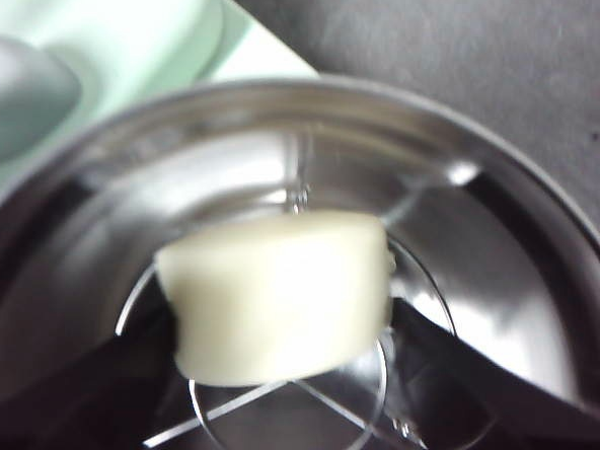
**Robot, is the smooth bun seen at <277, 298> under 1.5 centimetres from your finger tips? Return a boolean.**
False

